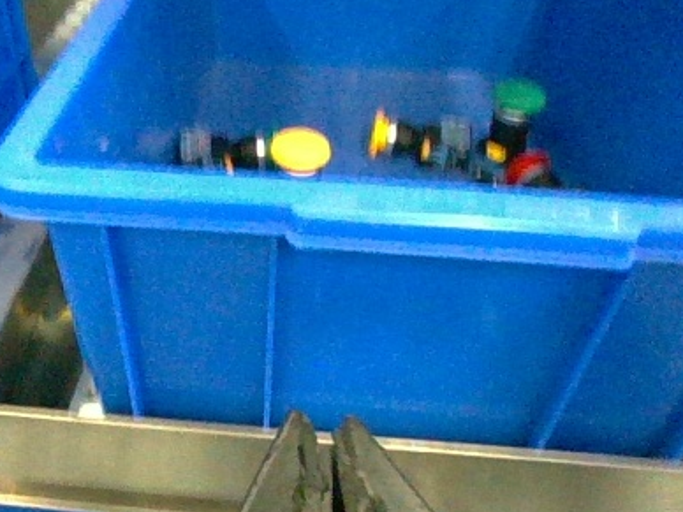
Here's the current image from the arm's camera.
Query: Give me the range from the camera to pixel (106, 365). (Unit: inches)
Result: 12.7 inches
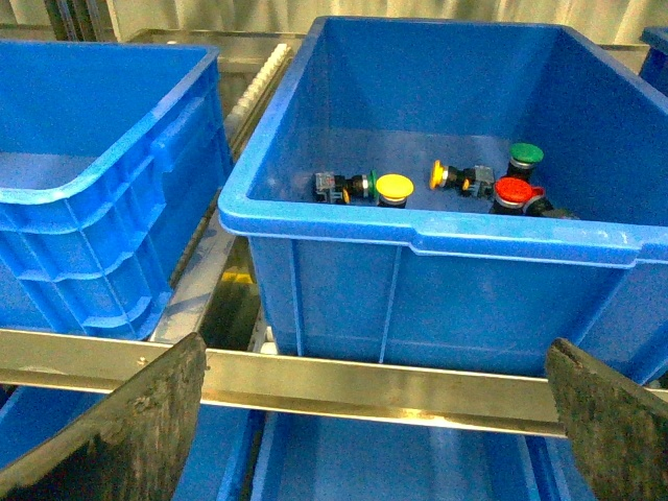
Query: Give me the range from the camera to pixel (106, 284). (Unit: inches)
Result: 12.2 inches
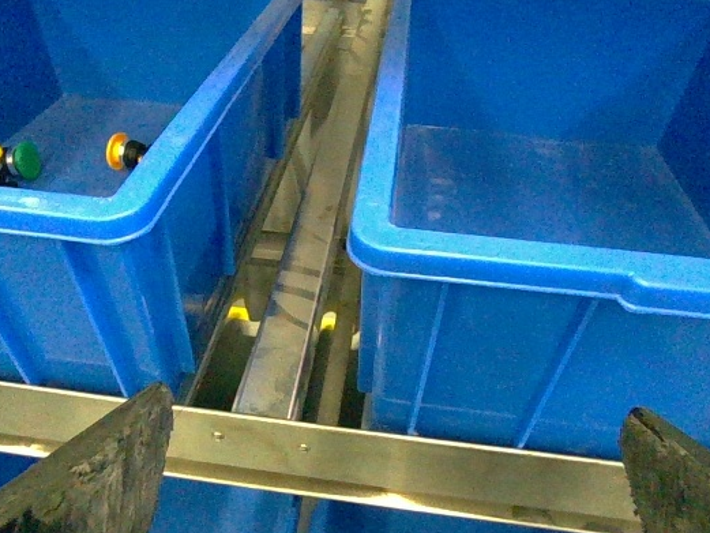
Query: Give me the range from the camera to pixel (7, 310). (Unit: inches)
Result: 11.6 inches
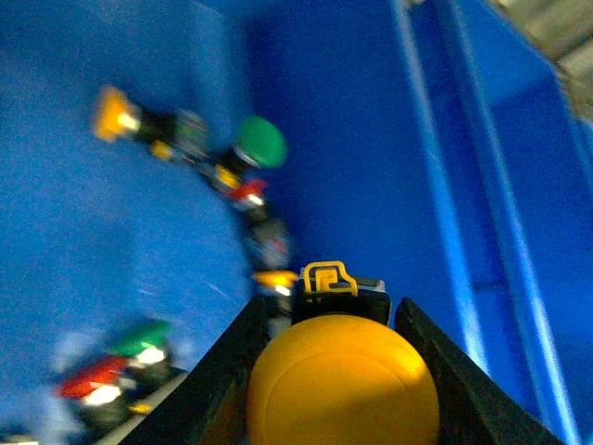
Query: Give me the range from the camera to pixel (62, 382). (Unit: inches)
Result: 7.7 inches
